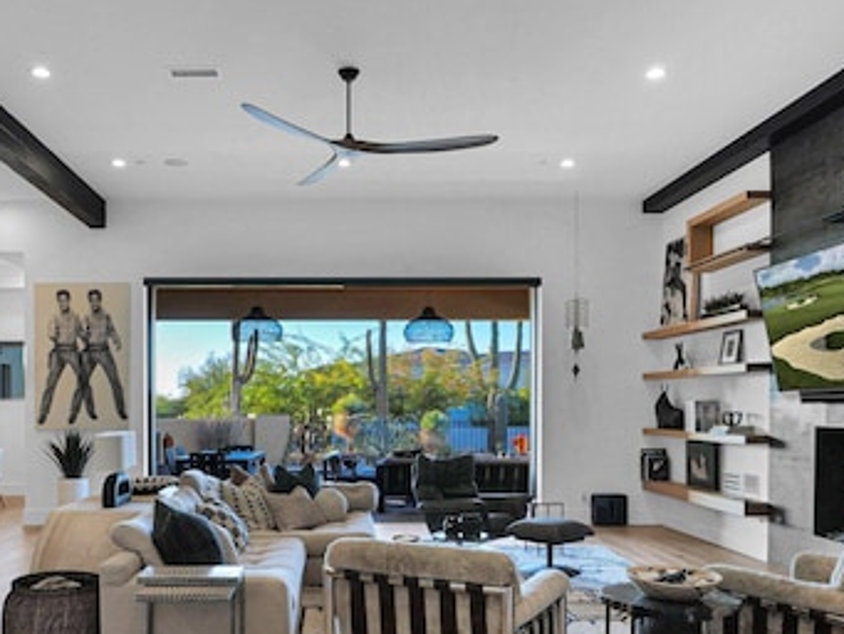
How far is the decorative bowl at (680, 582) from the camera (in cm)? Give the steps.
Endpoints: (629, 580), (720, 583)
True span ≈ 35.3 cm
Span in pixels = sqrt((720 - 629)^2 + (583 - 580)^2) = 91 px
Focal length ≈ 820 px
Distance = focal length * true span / span in pixels = 820 * 35.3 / 91 = 318.1 cm
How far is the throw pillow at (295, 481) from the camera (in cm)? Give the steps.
Endpoints: (272, 476), (320, 481)
True span ≈ 35.4 cm
Span in pixels = sqrt((320 - 272)^2 + (481 - 476)^2) = 48 px
Distance = focal length * true span / span in pixels = 820 * 35.4 / 48 = 604.8 cm
